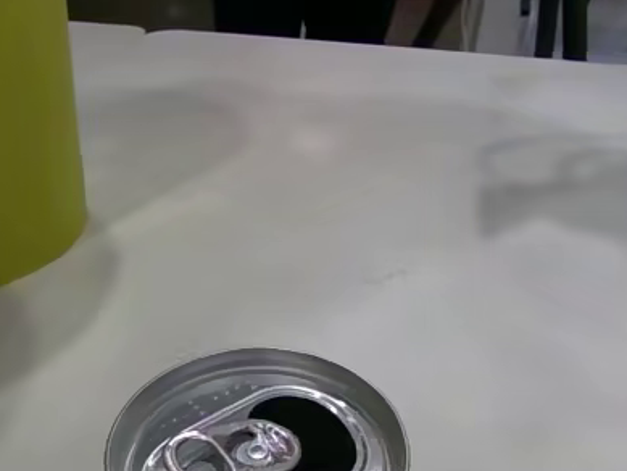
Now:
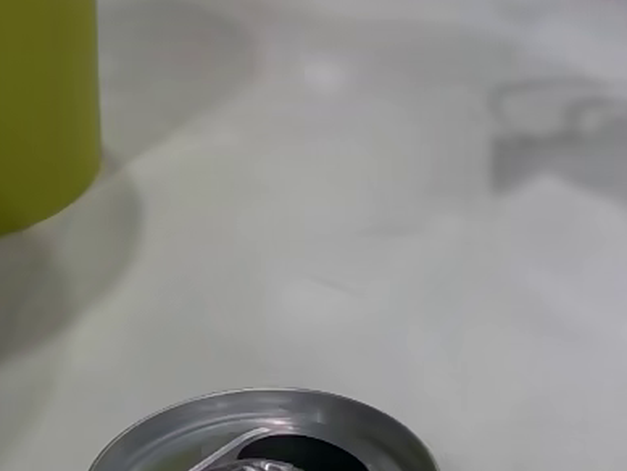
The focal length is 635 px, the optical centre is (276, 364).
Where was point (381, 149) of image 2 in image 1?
[367, 203]
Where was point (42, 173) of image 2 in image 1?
[18, 229]
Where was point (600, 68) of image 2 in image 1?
[594, 125]
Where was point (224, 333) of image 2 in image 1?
hidden
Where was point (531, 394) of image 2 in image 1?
[522, 428]
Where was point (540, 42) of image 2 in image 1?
[533, 107]
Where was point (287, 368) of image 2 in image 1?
hidden
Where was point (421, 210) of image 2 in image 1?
[406, 255]
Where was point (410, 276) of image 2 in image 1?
[391, 316]
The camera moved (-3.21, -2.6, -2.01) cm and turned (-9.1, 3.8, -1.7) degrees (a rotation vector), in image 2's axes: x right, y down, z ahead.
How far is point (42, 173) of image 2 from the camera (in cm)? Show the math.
In image 1: (18, 229)
Lens distortion: small
With the camera's turn undone = (18, 229) rotated by (9.1, -3.8, 1.7) degrees = (-41, 104)
Disparity in x = -41 - 42 = -83 px
Pixels from centre = -41 - 276 = -317 px
Depth = (focal length * move right - pixels from centre * move ahead) / disparity = (635 * (-3.21) - (-317) * (-2.01)) / (-83) = (-2038.35 - 637.17) / (-83) = -2675.52 / (-83) = 32.2 cm
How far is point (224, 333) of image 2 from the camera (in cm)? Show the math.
In image 1: hidden, so can't triangulate
Depth by eye ~ 29.4 cm
